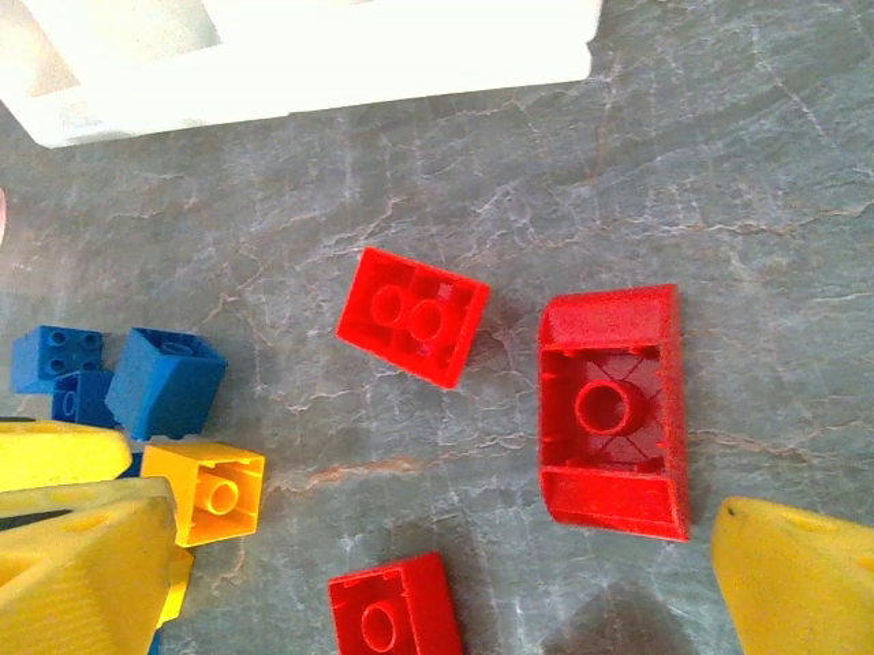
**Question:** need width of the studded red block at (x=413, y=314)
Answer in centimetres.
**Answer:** 3.2 cm, roughly.

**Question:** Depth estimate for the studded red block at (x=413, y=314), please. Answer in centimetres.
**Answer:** Somewhere near 16.3 cm.

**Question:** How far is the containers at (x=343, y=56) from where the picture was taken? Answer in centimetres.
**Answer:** Around 17.3 cm.

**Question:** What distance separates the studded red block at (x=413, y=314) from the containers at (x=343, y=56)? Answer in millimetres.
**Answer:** I'd say 88 mm.

